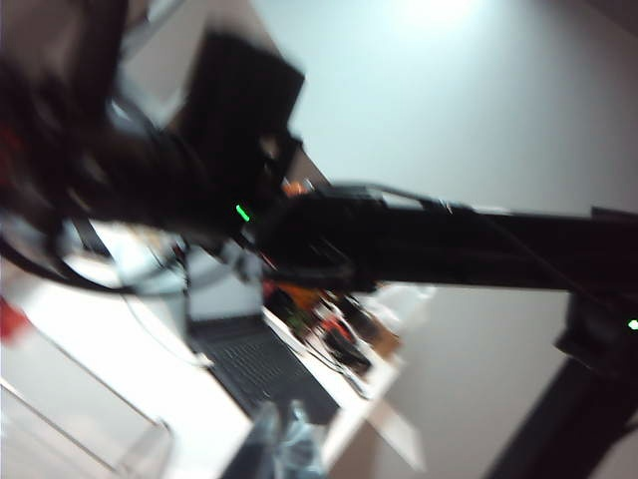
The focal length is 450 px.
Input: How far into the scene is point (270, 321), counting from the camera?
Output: Roughly 88.7 cm.
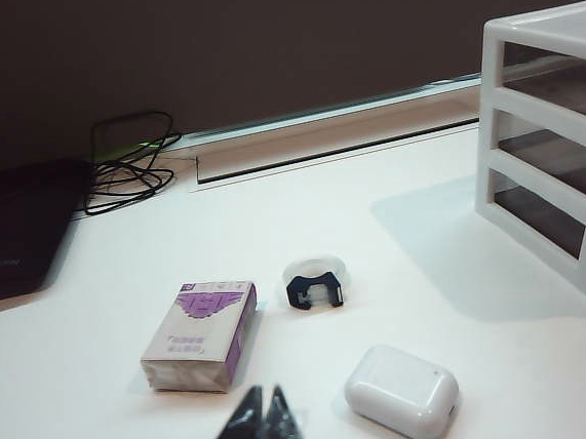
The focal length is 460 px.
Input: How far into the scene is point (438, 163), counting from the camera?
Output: Roughly 50.4 cm.
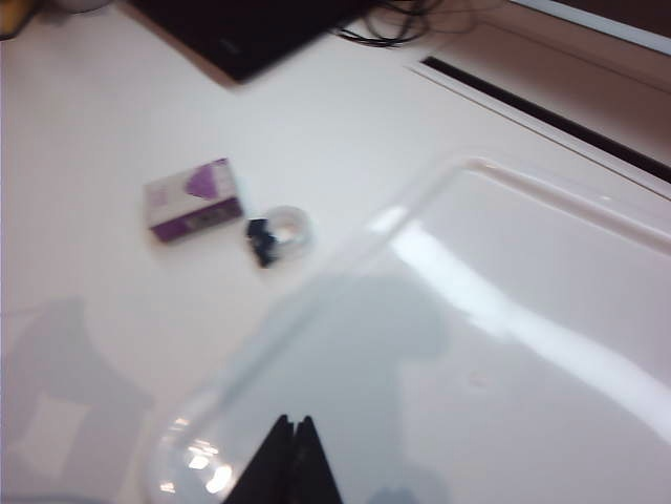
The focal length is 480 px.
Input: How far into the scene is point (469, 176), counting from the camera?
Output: Roughly 39.0 cm.
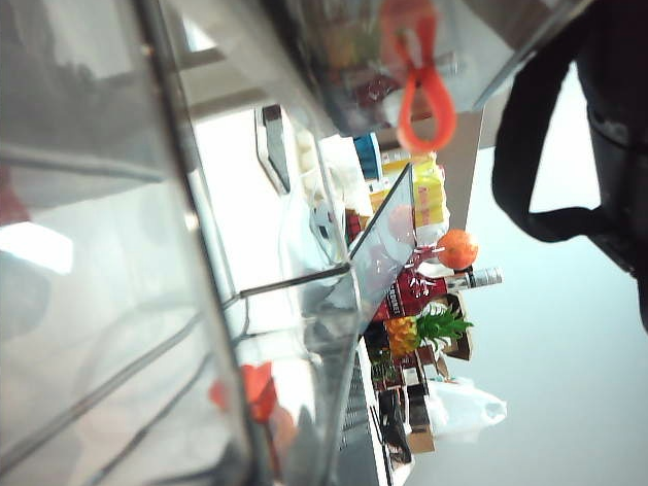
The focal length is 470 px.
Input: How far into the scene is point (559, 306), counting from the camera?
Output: Roughly 153.6 cm.
